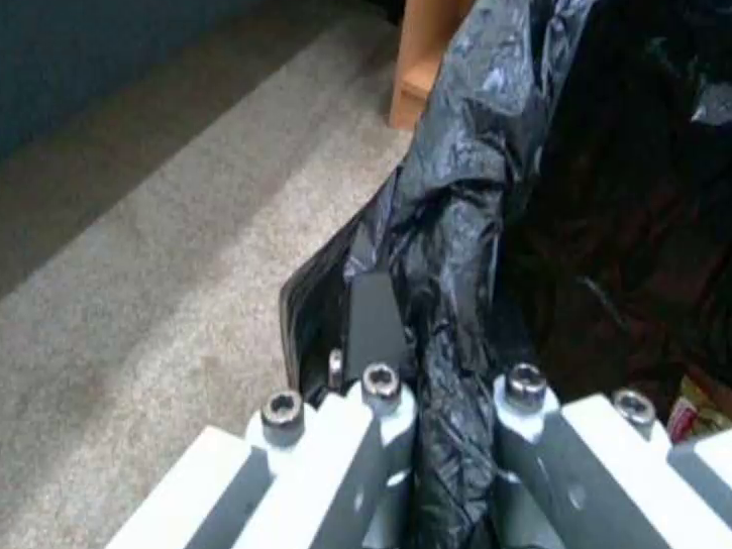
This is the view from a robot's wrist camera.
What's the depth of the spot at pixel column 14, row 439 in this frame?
0.435 m
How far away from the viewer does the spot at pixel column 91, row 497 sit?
0.415 m
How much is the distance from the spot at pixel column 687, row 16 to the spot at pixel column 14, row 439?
0.525 m
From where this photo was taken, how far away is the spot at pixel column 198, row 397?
0.481 m
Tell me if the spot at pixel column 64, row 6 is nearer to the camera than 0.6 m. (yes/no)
yes
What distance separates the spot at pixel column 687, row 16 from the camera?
0.146 m
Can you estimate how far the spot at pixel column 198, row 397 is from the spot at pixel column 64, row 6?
0.272 m
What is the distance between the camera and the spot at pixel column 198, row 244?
0.599 m
